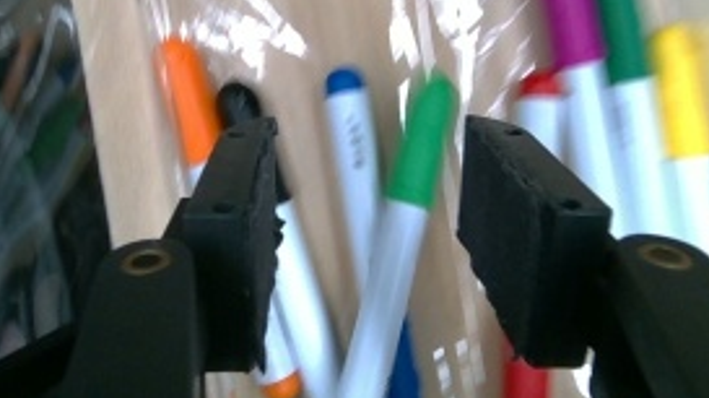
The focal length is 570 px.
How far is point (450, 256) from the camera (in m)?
0.208
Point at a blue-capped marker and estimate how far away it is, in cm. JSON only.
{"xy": [346, 89], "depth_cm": 19.8}
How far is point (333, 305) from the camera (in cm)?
20.8
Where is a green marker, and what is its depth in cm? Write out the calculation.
Pixel: (416, 175)
Endpoints: (374, 249), (417, 259)
Size in the image = √((417 - 374)² + (259 - 249)²) = 44 px
Physical size ≈ 1.6 cm
Distance from the camera = focal length · physical size / size in the image = 570 · 1.6 / 44 = 20.7 cm
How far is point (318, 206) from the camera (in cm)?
21.0
